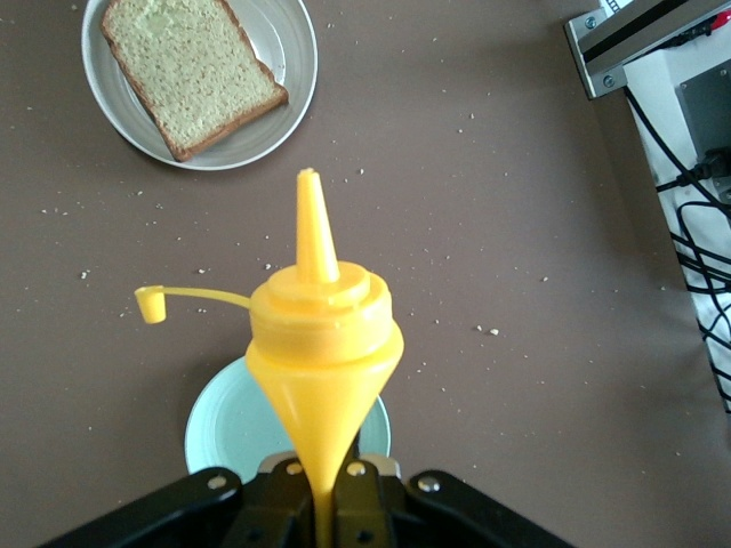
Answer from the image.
What distance separates the yellow squeeze bottle at pixel <324, 343> from the camera, in inches? Number only.
4.3
What distance separates pixel <71, 143> from the camera, in inches? Number only.
15.9
What distance separates pixel <396, 308> from the camera, in inches? Number only.
17.9
What distance separates pixel <594, 328> from the camera, in inches? Number only.
19.0
What distance separates pixel <417, 203> from the camera, in inches? Number only.
17.5
What distance separates pixel <131, 352> from the camera, in inches? Number only.
16.9
